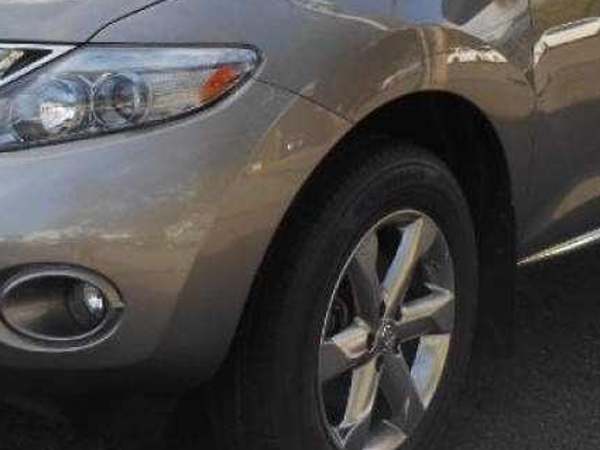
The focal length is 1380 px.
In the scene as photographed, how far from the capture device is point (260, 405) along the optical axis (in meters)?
2.58

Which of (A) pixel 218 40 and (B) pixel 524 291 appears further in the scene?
(B) pixel 524 291

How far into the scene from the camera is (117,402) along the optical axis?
2510 mm

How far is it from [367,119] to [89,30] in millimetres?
627

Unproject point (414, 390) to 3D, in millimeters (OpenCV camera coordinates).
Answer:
(238, 344, 2934)

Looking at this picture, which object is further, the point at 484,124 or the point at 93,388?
the point at 484,124

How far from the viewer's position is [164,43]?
7.69 ft

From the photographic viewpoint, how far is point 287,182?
2.45 meters

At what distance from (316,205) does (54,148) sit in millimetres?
543

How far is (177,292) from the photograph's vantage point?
7.67 feet

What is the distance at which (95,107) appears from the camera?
230 centimetres

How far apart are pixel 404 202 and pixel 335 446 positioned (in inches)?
19.7

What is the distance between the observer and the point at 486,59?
2914 mm

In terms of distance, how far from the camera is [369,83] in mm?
2591

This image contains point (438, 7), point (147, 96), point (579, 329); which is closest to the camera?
point (147, 96)

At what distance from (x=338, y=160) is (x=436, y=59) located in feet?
1.03

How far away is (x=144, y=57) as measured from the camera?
233 centimetres

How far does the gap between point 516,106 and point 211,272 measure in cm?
98

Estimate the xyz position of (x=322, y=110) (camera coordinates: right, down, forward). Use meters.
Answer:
(0.04, -0.21, 2.49)

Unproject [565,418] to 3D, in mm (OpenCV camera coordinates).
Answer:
(647, 471, 3454)

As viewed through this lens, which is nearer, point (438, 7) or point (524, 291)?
point (438, 7)

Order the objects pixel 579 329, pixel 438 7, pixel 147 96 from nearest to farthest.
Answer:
1. pixel 147 96
2. pixel 438 7
3. pixel 579 329

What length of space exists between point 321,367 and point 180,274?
454 mm
